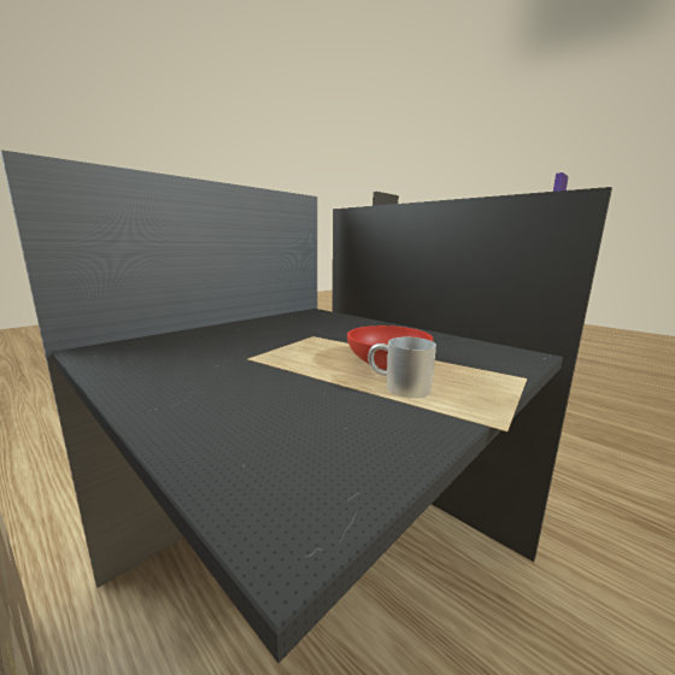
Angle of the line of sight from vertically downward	75 degrees
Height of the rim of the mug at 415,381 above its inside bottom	7.5 centimeters
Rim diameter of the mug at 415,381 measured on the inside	7.1 centimeters
